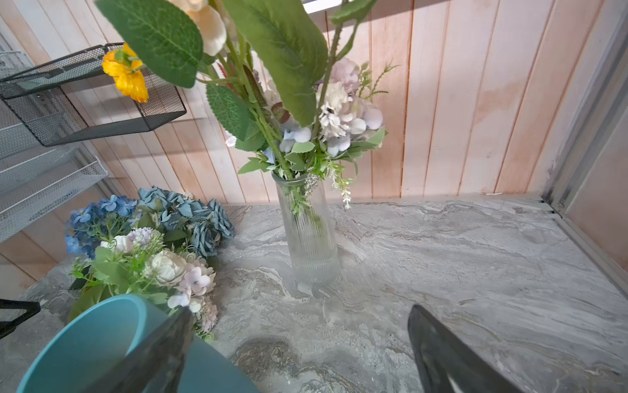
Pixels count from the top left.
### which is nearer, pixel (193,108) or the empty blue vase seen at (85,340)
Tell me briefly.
That's the empty blue vase seen at (85,340).

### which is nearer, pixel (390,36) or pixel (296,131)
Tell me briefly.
That's pixel (296,131).

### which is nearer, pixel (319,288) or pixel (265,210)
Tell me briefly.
That's pixel (319,288).

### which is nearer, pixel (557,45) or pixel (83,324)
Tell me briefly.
That's pixel (83,324).

